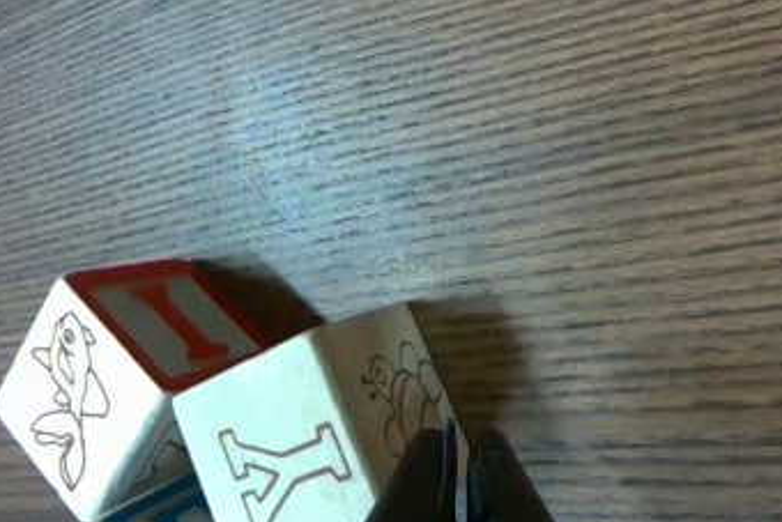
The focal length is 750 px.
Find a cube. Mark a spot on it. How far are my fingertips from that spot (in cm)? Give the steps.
Where the fingertips would meet: at (458, 462), depth ≈ 9.5 cm
Cube: at (300, 424), depth ≈ 10.3 cm
Forward = object depth - fingertip depth = 10.3 - 9.5 = 0.8 cm
Right of the fingertips ≈ -2.2 cm
Down from the fingertips ≈ -0.2 cm
Total distance = sqrt(forward^2 + right^2 + down^2) = sqrt(0.8^2 + (-2.2)^2 + (-0.2)^2) = 2.3 cm
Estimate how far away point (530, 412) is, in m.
0.121
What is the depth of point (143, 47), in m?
0.153
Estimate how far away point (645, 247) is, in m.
0.113
